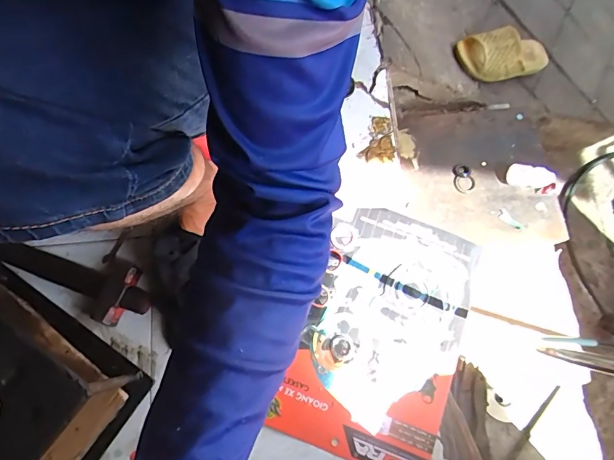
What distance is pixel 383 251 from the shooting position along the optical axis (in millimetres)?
626

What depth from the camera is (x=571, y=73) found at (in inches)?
44.45

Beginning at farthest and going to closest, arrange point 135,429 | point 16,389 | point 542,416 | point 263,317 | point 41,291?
point 542,416 → point 41,291 → point 135,429 → point 16,389 → point 263,317

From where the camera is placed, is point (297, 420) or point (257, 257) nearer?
point (257, 257)

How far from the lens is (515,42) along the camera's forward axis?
3.047 ft

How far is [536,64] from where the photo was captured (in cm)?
101.3

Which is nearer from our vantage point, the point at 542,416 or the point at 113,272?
the point at 113,272

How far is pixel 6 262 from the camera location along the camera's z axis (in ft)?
1.985

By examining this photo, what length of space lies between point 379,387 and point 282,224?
1.387ft

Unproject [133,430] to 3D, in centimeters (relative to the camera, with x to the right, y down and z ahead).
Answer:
(-23.4, 27.0, 54.4)

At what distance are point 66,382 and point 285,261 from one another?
287mm

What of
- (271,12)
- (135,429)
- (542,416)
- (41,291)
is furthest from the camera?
(542,416)

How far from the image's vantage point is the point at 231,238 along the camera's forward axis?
24.8cm

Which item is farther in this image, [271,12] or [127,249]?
[127,249]

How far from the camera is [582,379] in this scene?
2.307ft

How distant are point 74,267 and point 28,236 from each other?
1.414 ft

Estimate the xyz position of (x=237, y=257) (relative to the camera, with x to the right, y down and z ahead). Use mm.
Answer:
(-42, 17, 244)

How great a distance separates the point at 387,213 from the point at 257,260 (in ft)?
1.437

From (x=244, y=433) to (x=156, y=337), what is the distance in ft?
1.352

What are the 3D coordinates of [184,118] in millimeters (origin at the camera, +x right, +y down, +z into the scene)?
(-92, -84, 304)

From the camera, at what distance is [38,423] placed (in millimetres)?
375

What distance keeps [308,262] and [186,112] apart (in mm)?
153

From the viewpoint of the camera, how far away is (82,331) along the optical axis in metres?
0.579
